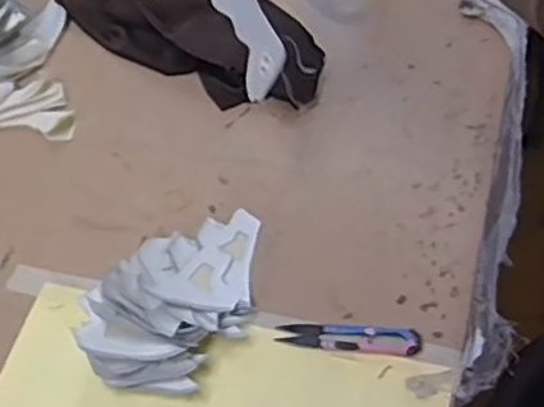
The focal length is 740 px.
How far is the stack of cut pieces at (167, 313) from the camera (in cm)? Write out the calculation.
Edge pixels: (95, 373), (260, 221)
Actual size: about 16.5 cm
Size in pixels = sqrt((260 - 95)^2 + (373 - 221)^2) = 224 px
Distance = focal length * actual size / size in pixels = 740 * 16.5 / 224 = 54.5 cm
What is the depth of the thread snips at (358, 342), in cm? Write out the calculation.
Edge pixels: (276, 338), (422, 348)
Actual size: about 10.4 cm
Size in pixels = sqrt((422 - 276)^2 + (348 - 338)^2) = 146 px
Distance = focal length * actual size / size in pixels = 740 * 10.4 / 146 = 52.7 cm
